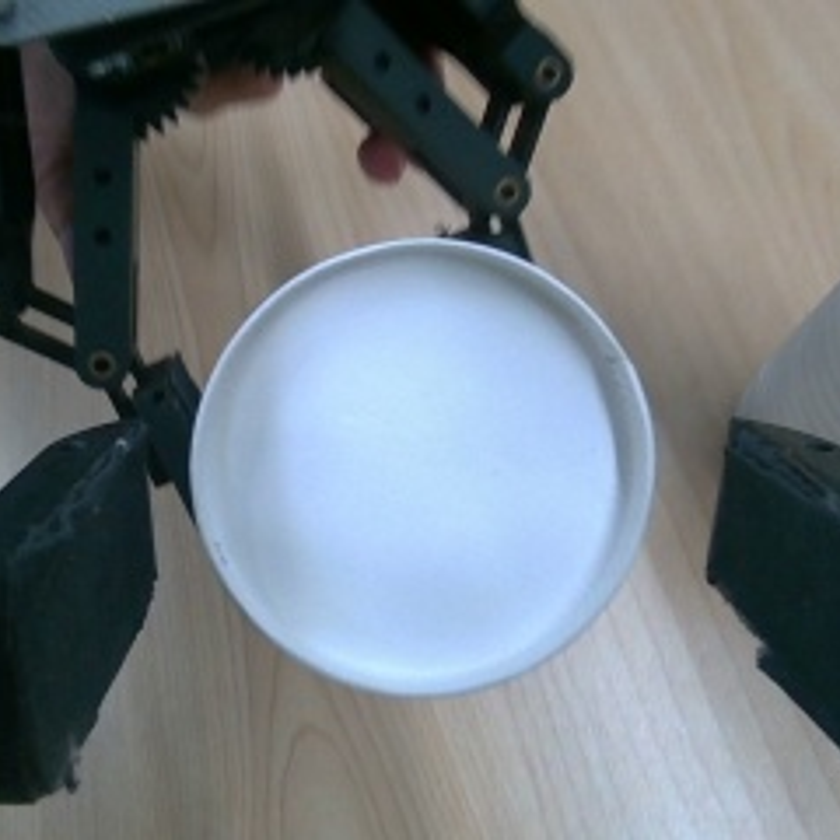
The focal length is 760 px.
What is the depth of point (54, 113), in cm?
14.5
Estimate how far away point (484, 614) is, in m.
0.118
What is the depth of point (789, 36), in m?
0.323
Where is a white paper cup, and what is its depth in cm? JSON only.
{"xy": [425, 453], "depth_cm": 12.0}
